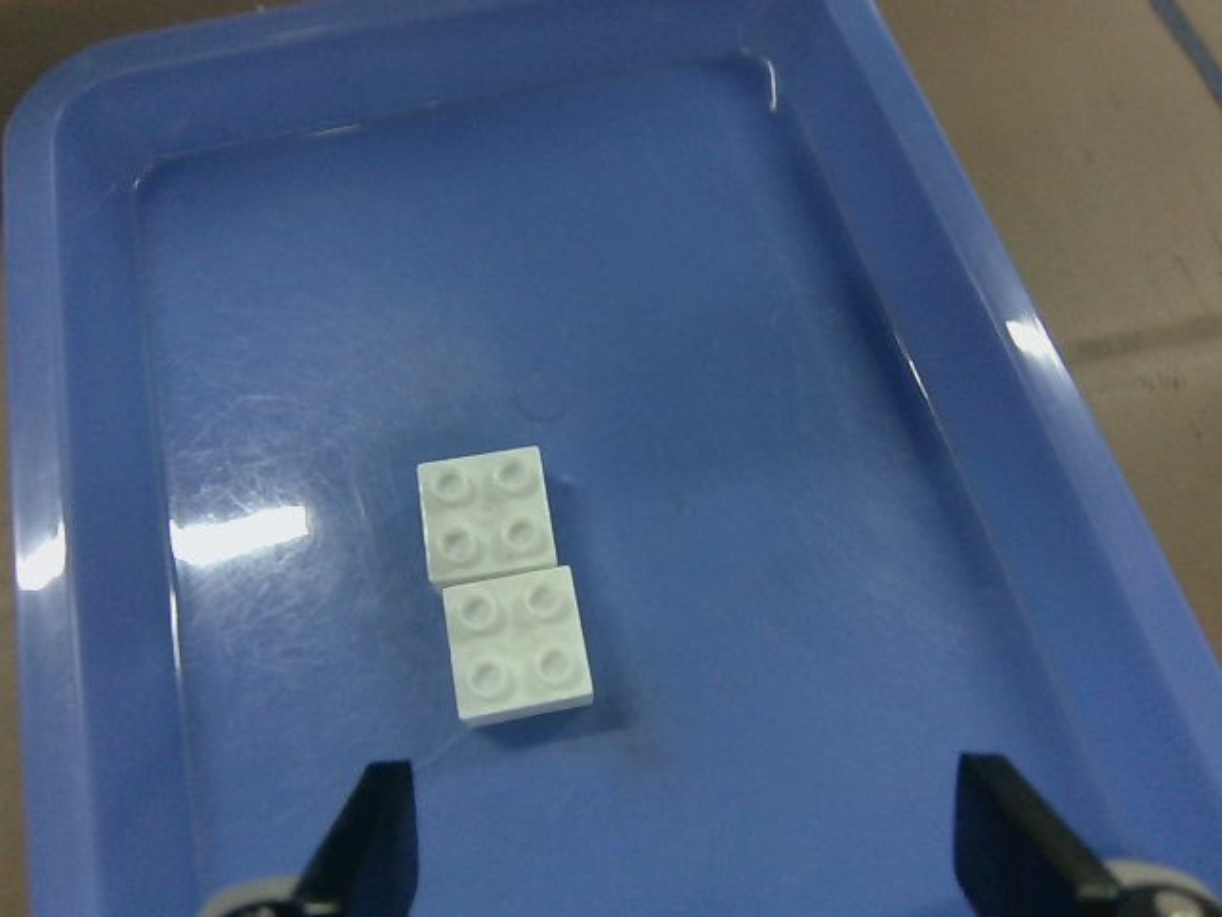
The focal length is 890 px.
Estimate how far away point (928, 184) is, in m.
0.25
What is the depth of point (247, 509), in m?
0.24
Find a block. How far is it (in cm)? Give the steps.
Position in the image: (520, 660)
Edges: (503, 577), (528, 714)
Size in pixels = √((528 − 503)² + (714 − 577)²) = 139 px
Actual size ≈ 3.3 cm
Distance from the camera = focal length × actual size ÷ size in pixels = 890 × 3.3 ÷ 139 = 21.1 cm
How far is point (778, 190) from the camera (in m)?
0.29
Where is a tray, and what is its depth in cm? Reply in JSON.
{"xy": [673, 243], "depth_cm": 28.1}
